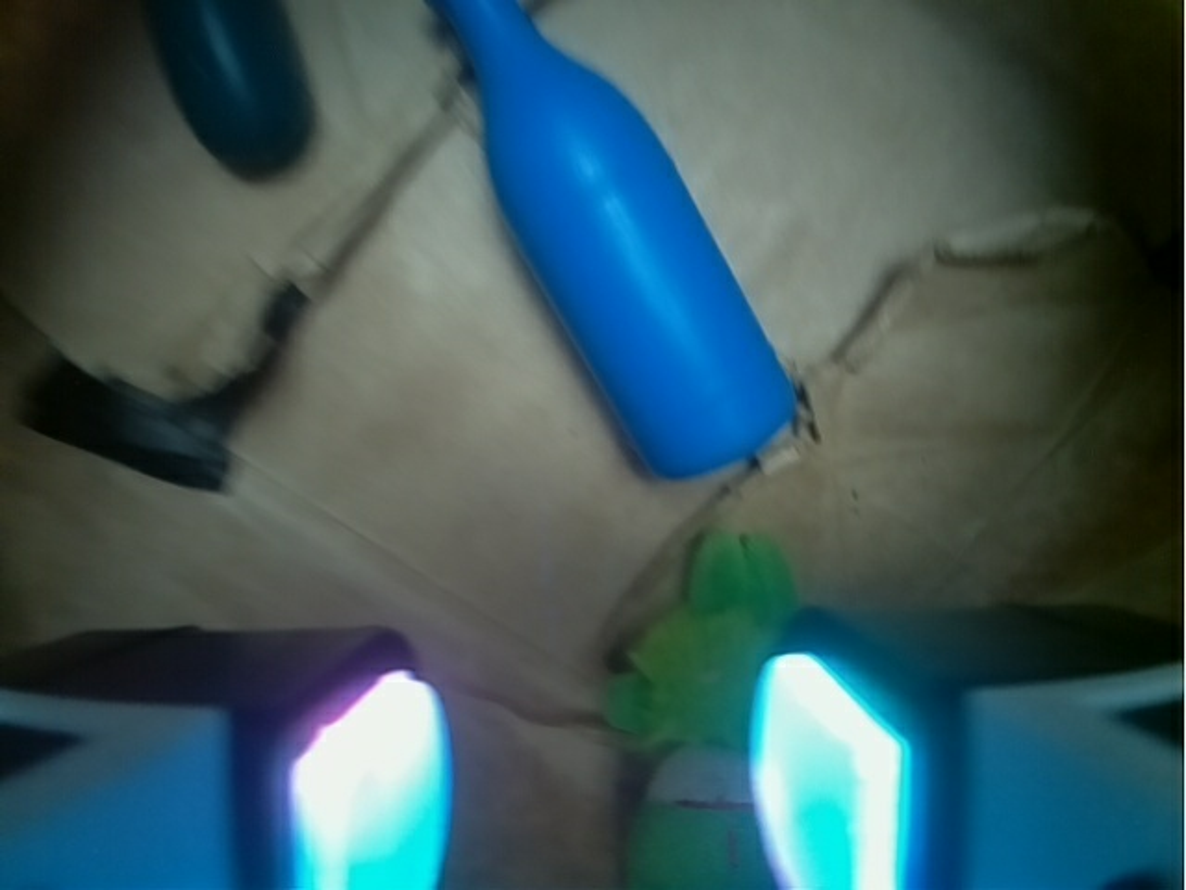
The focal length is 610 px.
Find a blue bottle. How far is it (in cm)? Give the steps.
Pixel: (619, 249)
Opposite edges: (529, 261), (680, 179)
Size in pixels = √((680 − 529)² + (261 − 179)²) = 172 px
Actual size ≈ 3.2 cm
Distance = focal length × actual size / size in pixels = 610 × 3.2 / 172 = 11.3 cm
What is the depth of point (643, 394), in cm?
11.6
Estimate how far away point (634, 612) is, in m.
0.15
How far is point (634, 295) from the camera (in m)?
0.11
